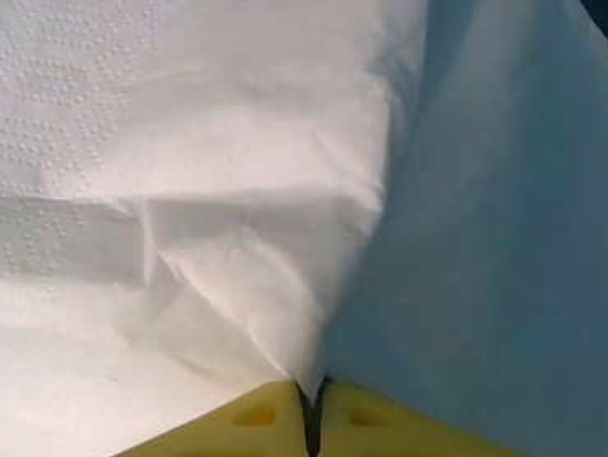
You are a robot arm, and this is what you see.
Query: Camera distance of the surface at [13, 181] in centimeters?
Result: 11.1
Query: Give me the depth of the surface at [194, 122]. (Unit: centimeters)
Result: 10.6
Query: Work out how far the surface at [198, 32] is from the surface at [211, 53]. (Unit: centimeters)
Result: 0.6
